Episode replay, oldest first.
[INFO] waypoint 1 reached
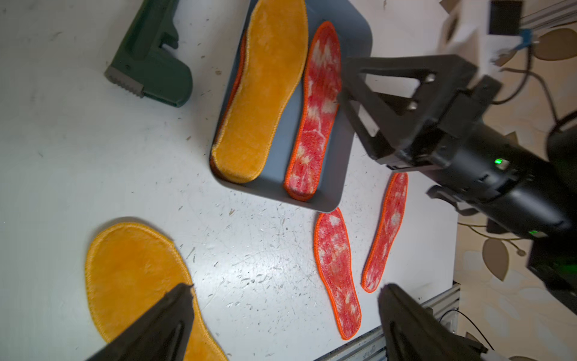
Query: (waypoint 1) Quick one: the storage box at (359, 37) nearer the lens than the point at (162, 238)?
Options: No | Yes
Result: No
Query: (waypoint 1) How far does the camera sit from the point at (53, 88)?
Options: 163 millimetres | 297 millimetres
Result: 163 millimetres
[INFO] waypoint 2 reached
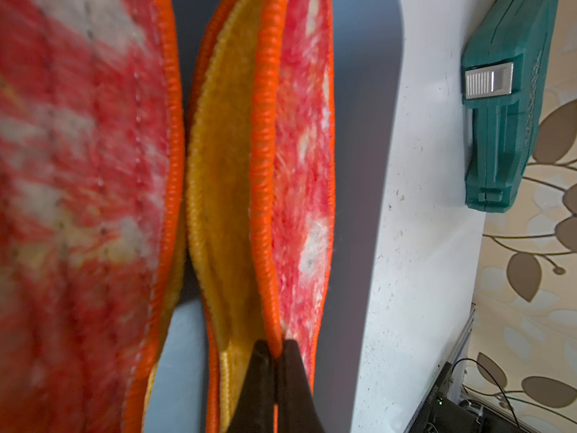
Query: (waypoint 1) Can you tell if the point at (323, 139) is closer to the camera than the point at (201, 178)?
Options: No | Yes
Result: No
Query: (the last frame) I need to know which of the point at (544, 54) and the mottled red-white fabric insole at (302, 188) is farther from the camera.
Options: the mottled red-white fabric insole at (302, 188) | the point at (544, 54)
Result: the point at (544, 54)
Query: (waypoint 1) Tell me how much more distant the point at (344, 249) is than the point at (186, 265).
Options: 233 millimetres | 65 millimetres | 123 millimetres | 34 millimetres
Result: 123 millimetres
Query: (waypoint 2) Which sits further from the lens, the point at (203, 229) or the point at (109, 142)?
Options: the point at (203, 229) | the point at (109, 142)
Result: the point at (203, 229)
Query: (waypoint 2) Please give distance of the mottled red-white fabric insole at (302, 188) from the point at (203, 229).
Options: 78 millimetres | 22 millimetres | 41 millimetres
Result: 41 millimetres
